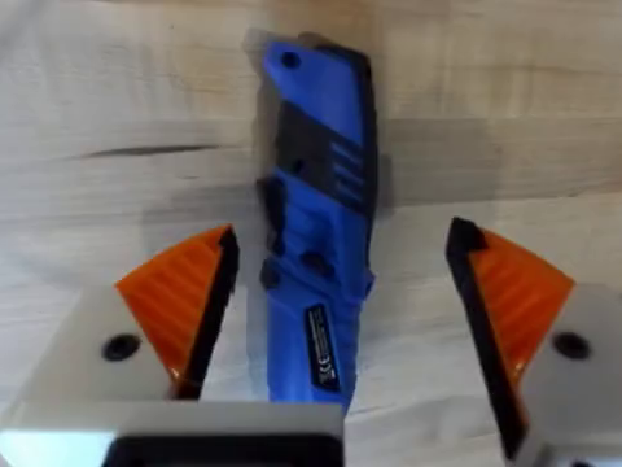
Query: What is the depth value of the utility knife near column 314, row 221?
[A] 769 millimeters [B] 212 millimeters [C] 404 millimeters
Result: B
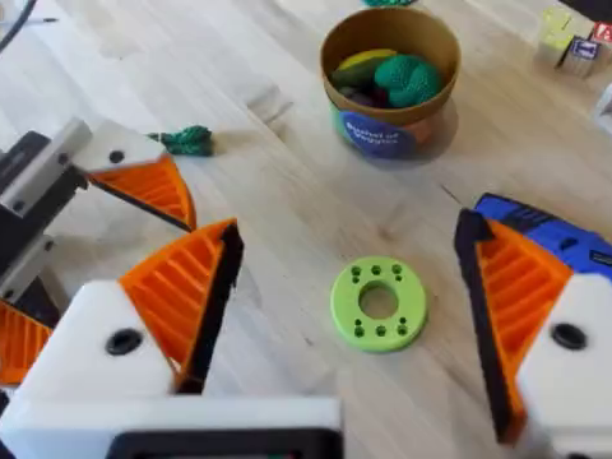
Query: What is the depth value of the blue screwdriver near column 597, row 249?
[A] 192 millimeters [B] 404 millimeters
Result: B
